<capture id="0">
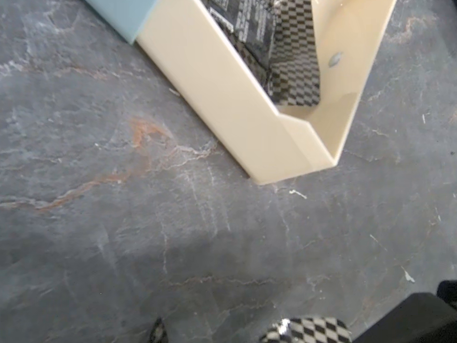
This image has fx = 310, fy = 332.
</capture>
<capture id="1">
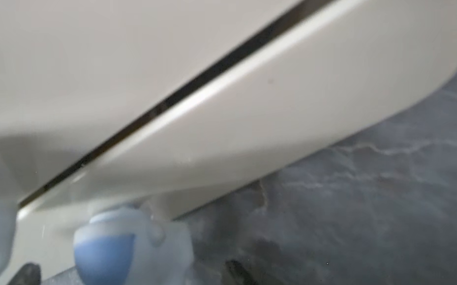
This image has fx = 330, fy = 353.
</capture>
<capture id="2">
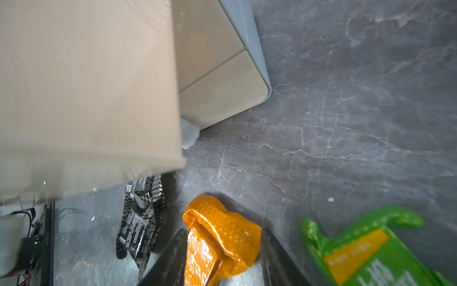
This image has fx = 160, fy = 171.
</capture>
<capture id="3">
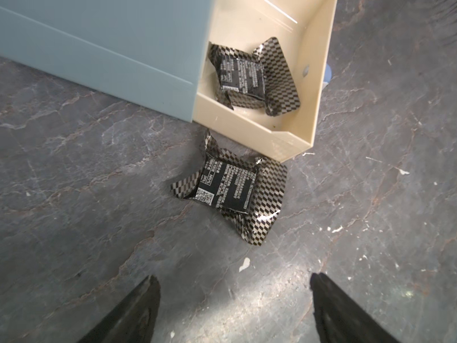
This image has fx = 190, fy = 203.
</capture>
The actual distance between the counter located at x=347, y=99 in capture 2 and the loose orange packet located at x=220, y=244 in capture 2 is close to 12.7 cm.
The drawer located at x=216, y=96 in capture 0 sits 13.2 cm from the camera.
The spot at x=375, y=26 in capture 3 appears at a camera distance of 27.3 cm.
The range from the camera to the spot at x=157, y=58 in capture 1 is 5.0 cm.
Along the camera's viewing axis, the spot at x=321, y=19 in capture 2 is 13.8 cm out.
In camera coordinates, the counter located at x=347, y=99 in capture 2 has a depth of 10.9 cm.
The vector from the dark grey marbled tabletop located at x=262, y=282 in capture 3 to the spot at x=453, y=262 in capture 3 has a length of 24.6 cm.
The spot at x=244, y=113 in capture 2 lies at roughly 15.4 cm from the camera.
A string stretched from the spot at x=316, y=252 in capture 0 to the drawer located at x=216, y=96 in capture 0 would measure 11.1 cm.
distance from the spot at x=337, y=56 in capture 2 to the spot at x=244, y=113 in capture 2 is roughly 8.1 cm
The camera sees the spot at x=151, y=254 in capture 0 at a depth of 12.5 cm.
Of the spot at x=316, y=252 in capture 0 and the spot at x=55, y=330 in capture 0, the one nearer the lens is the spot at x=55, y=330 in capture 0.
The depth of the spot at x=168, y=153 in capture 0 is 14.1 cm.
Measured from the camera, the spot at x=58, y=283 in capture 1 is 14.4 cm away.
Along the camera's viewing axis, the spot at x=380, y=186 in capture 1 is 9.9 cm out.
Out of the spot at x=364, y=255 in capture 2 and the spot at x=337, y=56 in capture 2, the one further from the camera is the spot at x=337, y=56 in capture 2.
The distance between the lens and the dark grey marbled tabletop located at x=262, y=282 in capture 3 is 15.3 cm.
